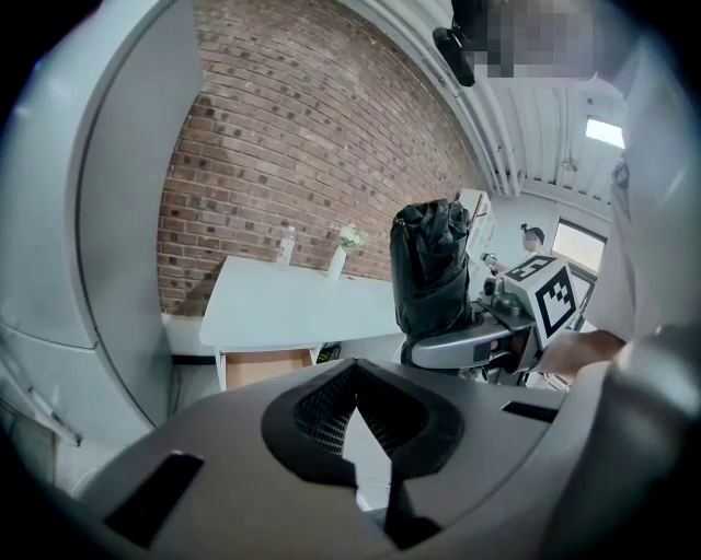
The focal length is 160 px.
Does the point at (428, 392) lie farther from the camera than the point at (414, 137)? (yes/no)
No.
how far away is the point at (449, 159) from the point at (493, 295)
That's roughly 1.814 meters.
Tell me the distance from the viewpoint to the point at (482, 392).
The camera is 0.053 meters from the point at (482, 392).
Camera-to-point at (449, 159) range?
Estimated at 1.272 meters.
